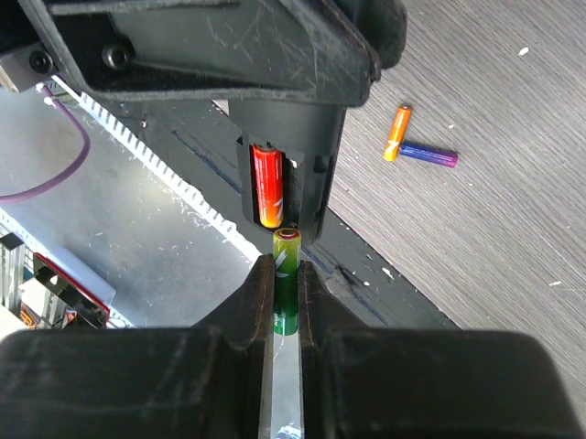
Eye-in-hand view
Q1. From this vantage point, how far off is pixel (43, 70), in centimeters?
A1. Approx. 10.0 centimeters.

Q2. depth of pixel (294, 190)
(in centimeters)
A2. Approx. 13.8 centimeters.

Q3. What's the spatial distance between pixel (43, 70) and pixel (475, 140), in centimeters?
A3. Approx. 26.2 centimeters.

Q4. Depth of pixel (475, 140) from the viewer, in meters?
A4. Approx. 0.263 meters.

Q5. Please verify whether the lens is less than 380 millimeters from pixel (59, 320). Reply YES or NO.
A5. NO.

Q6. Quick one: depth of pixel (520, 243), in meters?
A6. Approx. 0.287 meters.

